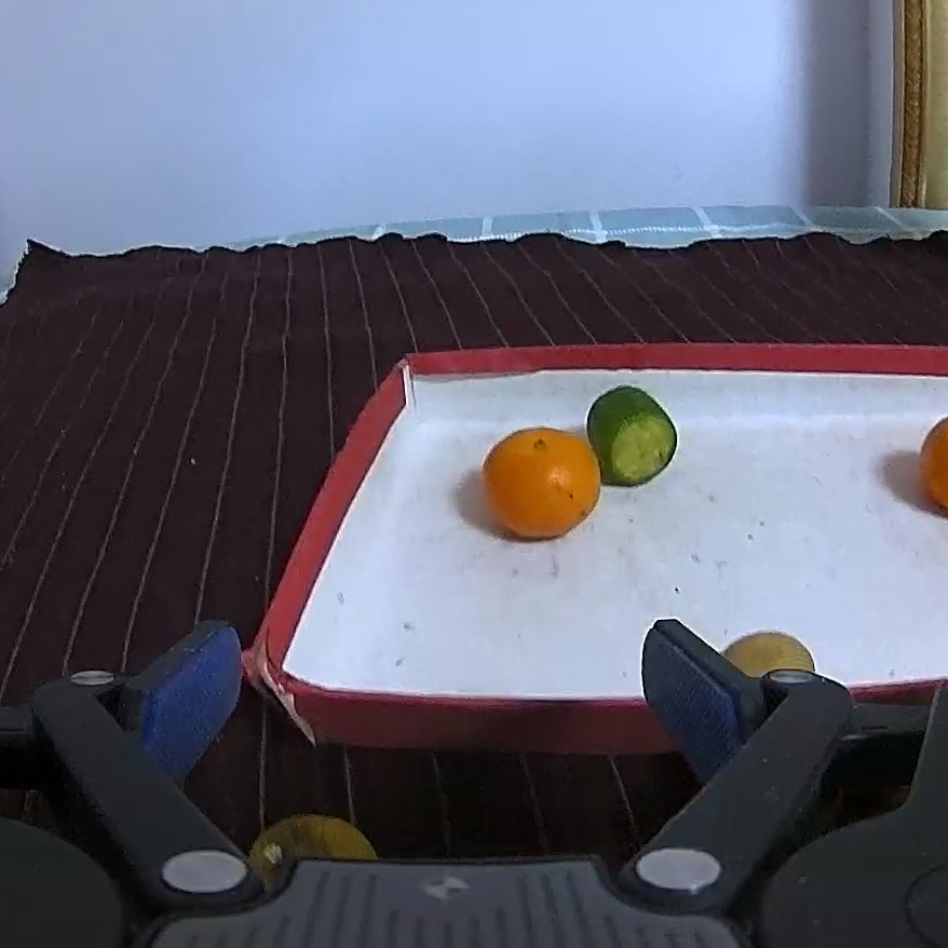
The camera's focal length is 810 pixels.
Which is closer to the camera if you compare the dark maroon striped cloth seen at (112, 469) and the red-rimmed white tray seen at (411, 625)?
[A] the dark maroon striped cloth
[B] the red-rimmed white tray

B

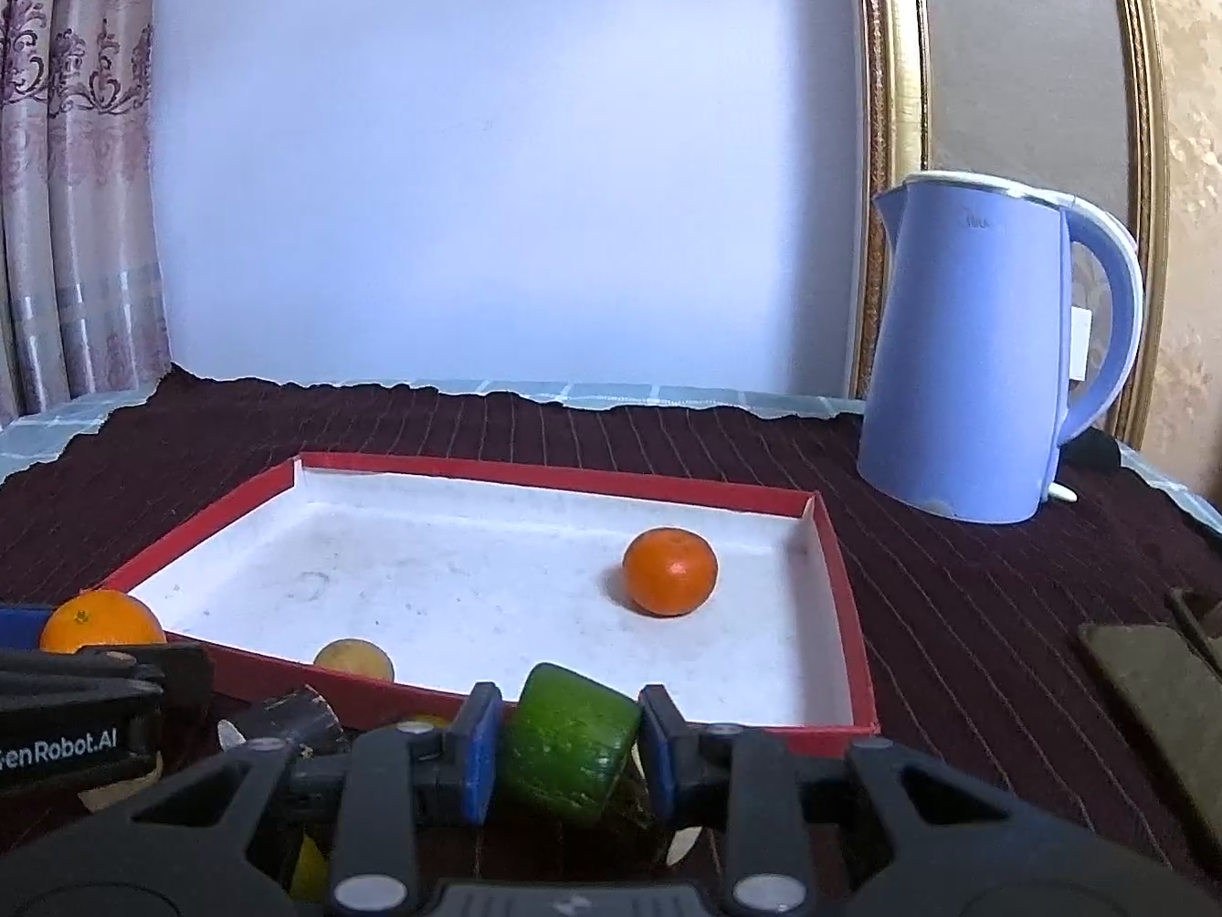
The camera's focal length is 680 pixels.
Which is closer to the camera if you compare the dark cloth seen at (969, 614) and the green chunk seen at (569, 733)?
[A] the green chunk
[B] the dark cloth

A

